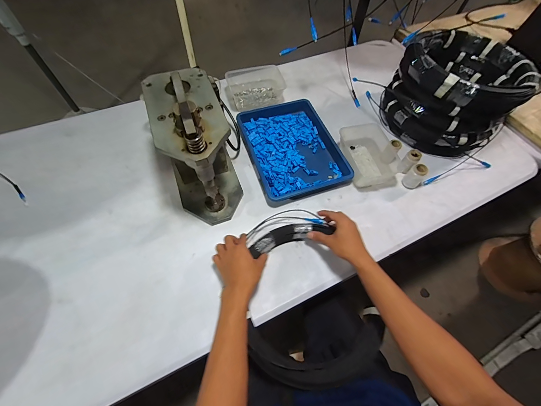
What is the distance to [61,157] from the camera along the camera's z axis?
67.5 cm

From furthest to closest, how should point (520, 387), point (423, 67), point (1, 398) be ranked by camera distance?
point (520, 387)
point (423, 67)
point (1, 398)

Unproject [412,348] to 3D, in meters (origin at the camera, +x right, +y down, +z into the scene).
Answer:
(0.213, 0.218, 0.363)

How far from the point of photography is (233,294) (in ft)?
1.38

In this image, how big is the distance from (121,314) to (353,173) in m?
0.60

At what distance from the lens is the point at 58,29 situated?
193.9 cm

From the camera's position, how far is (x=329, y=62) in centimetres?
91.6

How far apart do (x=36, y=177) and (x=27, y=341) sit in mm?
402

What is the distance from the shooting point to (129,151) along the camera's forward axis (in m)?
0.69

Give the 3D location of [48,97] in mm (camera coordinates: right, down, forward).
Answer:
(-1571, -746, 1714)

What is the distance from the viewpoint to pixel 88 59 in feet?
6.53

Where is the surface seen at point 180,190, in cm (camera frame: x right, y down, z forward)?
(-22.8, -3.2, 61.7)

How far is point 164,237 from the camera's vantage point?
1.848 feet

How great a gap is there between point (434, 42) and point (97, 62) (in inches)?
95.57

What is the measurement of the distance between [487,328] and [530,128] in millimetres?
938

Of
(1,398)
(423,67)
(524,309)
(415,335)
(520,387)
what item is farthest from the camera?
(524,309)

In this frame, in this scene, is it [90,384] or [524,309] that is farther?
[524,309]

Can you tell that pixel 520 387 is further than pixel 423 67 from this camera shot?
Yes

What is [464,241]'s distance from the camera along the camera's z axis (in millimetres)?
1354

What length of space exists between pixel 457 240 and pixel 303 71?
1233 mm

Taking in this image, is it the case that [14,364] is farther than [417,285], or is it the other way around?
[417,285]

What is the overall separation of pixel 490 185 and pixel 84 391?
1035mm

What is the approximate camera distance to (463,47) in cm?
70.2
